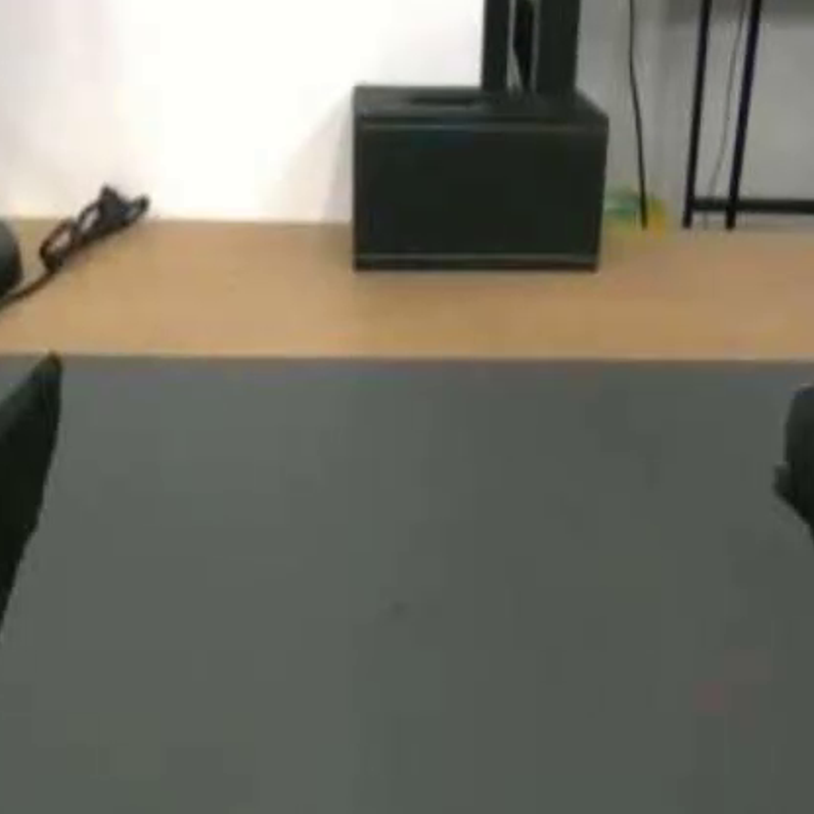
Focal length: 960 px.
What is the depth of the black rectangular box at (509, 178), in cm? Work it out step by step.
Real size ≈ 19.9 cm
Edges: (353, 178), (603, 178)
Apparent size = 603 - 353 = 250 px
Distance from the camera = focal length × real size / apparent size = 960 × 19.9 / 250 = 76.4 cm
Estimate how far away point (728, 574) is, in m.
0.447
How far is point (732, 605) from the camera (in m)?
0.428
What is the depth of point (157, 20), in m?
0.857
